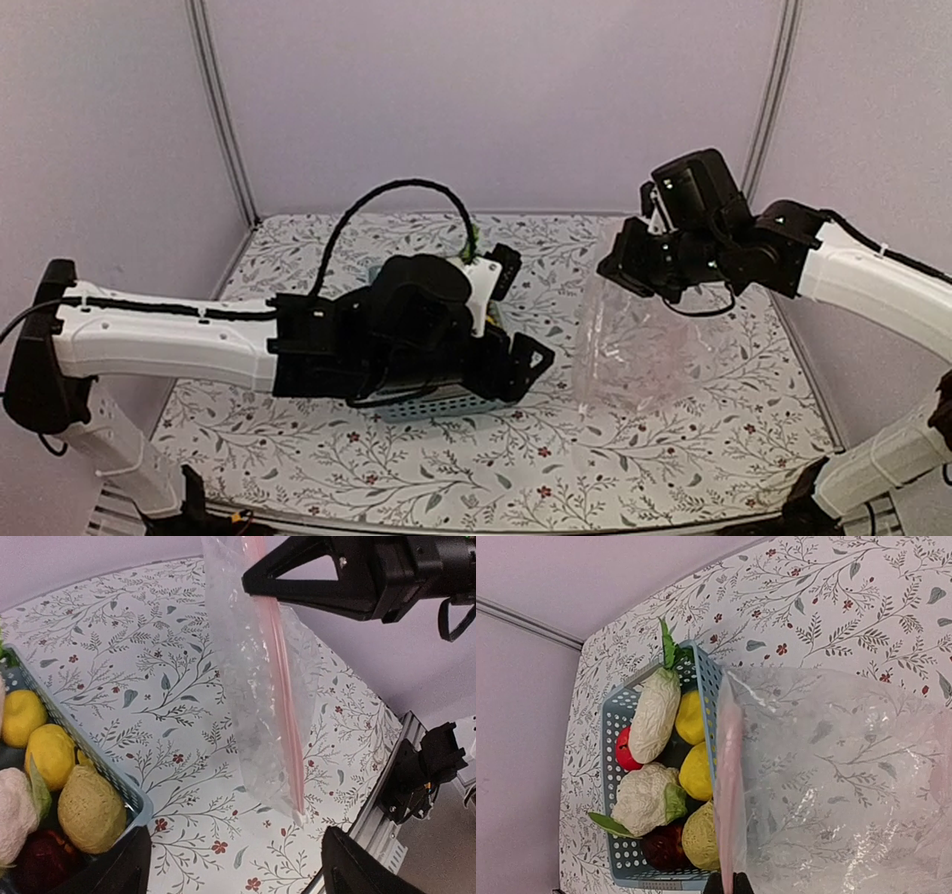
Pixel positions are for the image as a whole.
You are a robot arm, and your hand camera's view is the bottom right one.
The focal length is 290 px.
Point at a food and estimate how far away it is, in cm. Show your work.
Position in the image: (696, 772)
Opposite edges: (690, 748), (697, 799)
Apparent size = √((697 − 690)² + (799 − 748)²) = 51 px
Actual size ≈ 6.0 cm
Distance = focal length × actual size / apparent size = 290 × 6.0 / 51 = 34.1 cm
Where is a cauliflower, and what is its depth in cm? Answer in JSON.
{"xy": [645, 798], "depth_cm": 33.5}
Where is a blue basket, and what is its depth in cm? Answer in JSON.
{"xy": [622, 860], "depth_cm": 37.4}
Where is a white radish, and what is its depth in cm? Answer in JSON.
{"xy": [655, 715], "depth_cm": 34.1}
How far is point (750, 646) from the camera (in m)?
0.40
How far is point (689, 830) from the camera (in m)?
0.31
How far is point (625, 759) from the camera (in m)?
0.41
